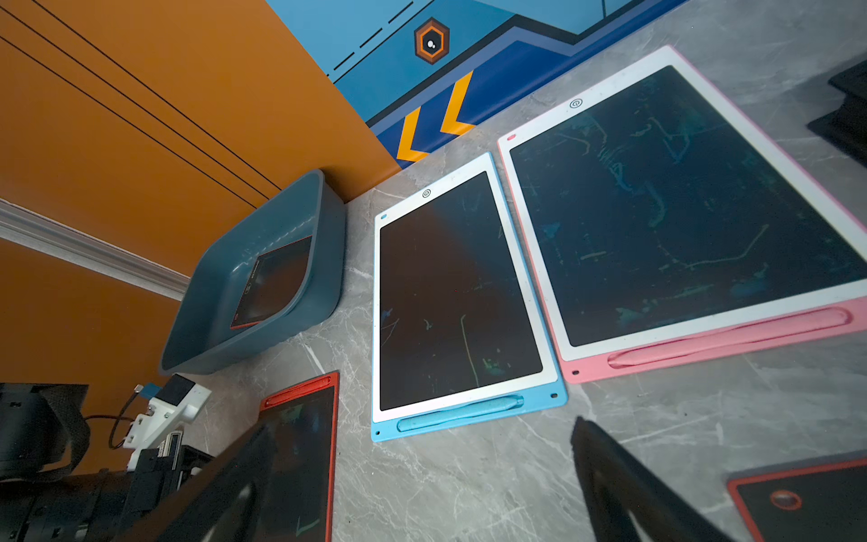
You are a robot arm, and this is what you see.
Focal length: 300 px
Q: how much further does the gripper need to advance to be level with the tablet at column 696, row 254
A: 14.3cm
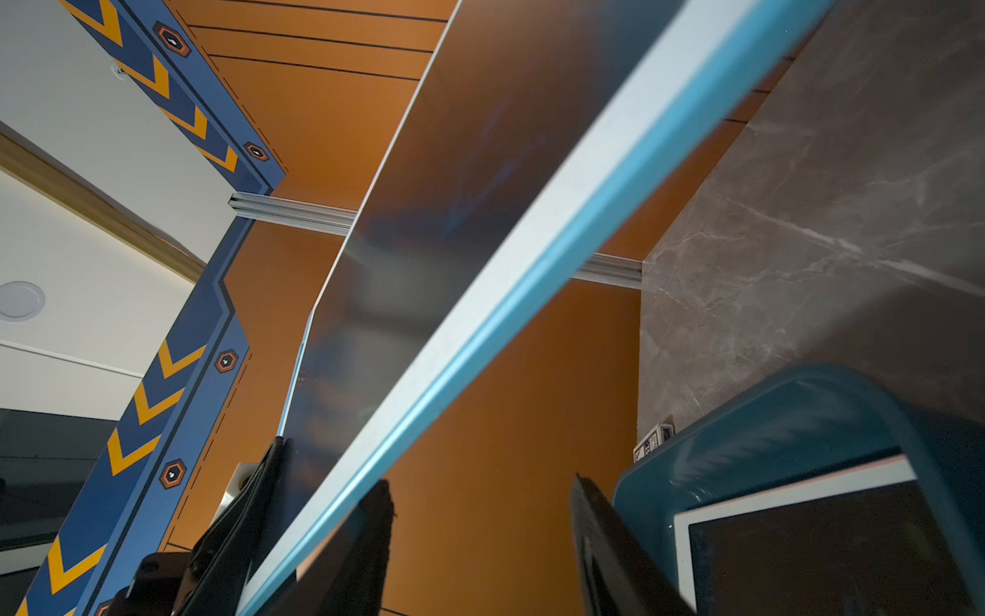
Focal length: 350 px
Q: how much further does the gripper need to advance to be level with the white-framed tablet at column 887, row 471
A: 6.0cm
